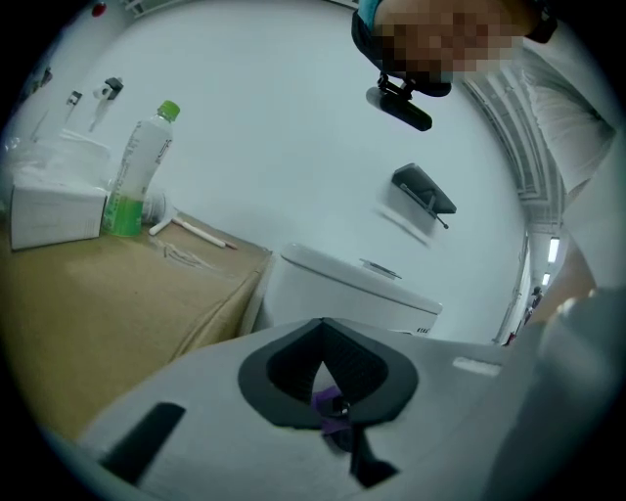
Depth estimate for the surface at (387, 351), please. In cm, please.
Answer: around 6.2 centimeters
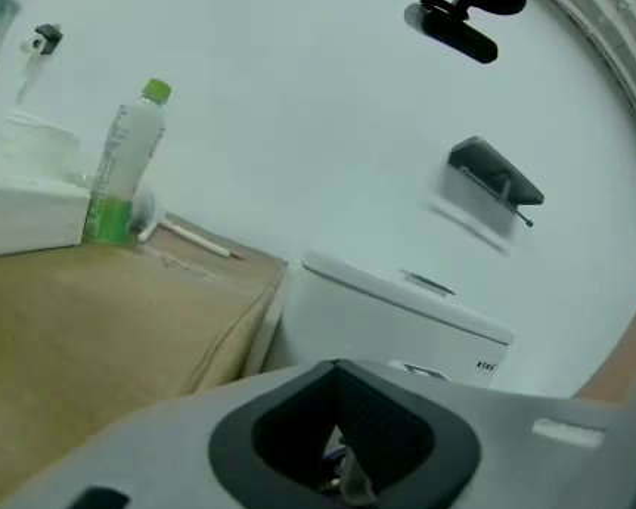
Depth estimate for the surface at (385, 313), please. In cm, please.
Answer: around 25.5 centimeters
